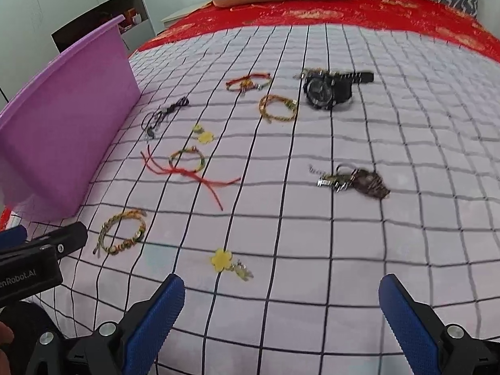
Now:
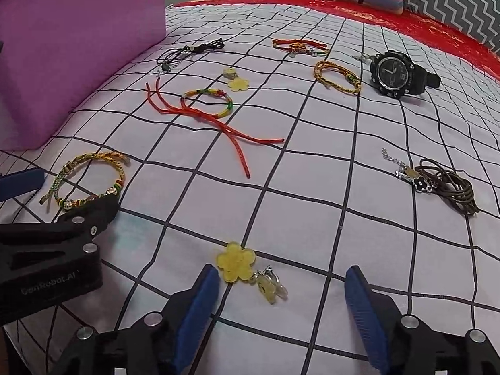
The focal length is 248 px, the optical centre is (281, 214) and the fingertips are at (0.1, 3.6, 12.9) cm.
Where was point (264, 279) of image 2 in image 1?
[237, 268]
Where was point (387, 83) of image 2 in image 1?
[319, 99]
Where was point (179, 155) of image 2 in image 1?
[178, 203]
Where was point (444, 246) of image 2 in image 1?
[357, 224]
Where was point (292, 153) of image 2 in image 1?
[246, 186]
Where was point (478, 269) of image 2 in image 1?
[387, 236]
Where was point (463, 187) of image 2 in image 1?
[373, 179]
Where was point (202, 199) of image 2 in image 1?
[197, 228]
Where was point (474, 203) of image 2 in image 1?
[385, 188]
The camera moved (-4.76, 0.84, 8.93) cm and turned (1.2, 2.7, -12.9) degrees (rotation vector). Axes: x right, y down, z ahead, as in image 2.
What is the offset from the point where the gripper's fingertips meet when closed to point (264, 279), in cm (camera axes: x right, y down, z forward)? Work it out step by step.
In image 1: (237, 268)
Lens distortion: small
Corrected for the turn = (237, 268) rotated by (-1.2, -2.7, 12.9) degrees = (213, 261)
Parallax in x = 213 - 264 = -51 px
Pixels from centre = 213 - 281 = -68 px
Depth = (focal length * move right - pixels from centre * move ahead) / parallax = (248 * (-4.76) - (-68) * 8.93) / (-51) = (-1180.48 - (-607.24)) / (-51) = -573.24 / (-51) = 11.2 cm
Right of the camera = (x - centre x) * depth / focal length = (264 - 281) * 11.2 / 248 = -0.8 cm
Down from the camera = (y - centre y) * depth / focal length = (279 - 214) * 11.2 / 248 = 2.9 cm
From the fingertips = (right, down, depth) - fingertips = (-0.8, 2.9, 11.2) - (0.1, 3.6, 12.9) = (-0.9, -0.7, -1.7) cm
Between the fingers? maybe
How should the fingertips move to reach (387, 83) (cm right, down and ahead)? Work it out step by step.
In image 1: (319, 99)
Lens distortion: too large to triangulate
Depth ≈ 22.6 cm
Right of the camera ≈ 11.7 cm
Down from the camera ≈ -14.4 cm
From the fingertips = (right, down, depth) - fingertips = (11.7, -14.4, 22.6) - (0.1, 3.6, 12.9) = (11.6, -18.0, 9.7) cm
Between the fingers? no
